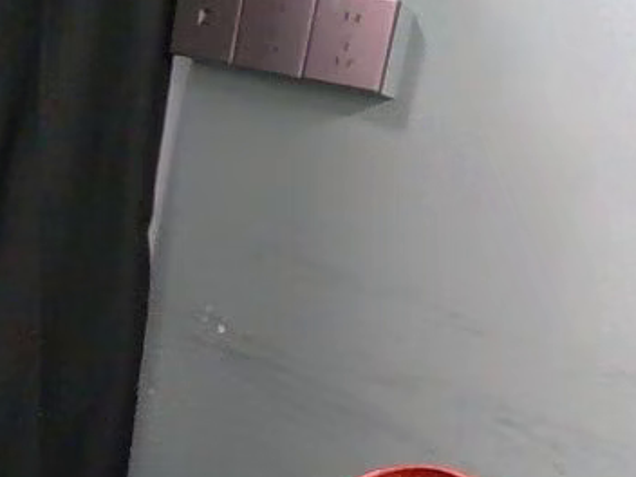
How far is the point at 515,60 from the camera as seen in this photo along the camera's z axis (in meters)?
0.660

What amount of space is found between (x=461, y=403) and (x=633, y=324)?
0.598 ft

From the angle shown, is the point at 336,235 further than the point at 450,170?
Yes

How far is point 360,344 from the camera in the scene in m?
0.746

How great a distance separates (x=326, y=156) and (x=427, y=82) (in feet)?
0.431

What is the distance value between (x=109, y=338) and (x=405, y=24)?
49.1 centimetres

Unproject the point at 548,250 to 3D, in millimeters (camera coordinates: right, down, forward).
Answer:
(213, 11, 647)

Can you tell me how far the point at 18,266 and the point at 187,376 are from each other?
0.745 feet

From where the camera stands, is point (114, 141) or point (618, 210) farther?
point (114, 141)

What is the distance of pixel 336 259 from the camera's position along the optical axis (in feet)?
2.486

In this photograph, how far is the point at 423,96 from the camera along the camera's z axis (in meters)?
0.706

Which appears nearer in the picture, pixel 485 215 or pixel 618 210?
pixel 618 210

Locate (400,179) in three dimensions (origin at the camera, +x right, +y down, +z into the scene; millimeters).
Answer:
(83, -58, 720)

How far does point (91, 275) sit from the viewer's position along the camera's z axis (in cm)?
84.5

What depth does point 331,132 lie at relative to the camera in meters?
0.759

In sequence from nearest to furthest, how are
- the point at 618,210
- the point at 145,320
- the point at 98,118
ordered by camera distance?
1. the point at 618,210
2. the point at 98,118
3. the point at 145,320

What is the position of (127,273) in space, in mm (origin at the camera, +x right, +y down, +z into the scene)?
(-224, 43, 854)

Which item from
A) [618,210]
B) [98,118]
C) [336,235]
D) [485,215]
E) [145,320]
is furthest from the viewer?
[145,320]

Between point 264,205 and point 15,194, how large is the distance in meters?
0.268

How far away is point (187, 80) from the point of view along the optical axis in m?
0.854

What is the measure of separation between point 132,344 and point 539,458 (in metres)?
0.488

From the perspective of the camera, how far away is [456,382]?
69.4 centimetres

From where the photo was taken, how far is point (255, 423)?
816 mm
